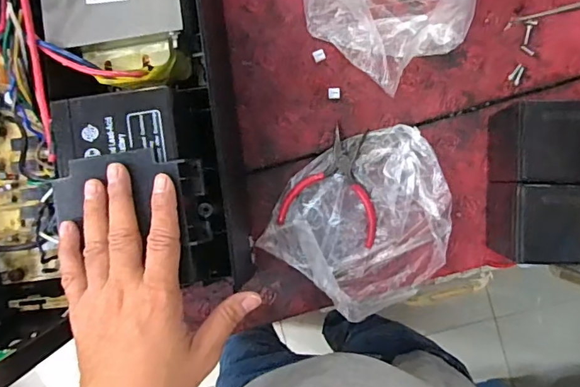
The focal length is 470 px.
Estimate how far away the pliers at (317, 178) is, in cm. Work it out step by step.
Opposite edges: (365, 133), (365, 249)
Real size across the line of sight ≈ 11.4 cm
Size in the image = 249 − 133 = 116 px
Distance = focal length × real size / size in the image = 470 × 11.4 / 116 = 46.2 cm
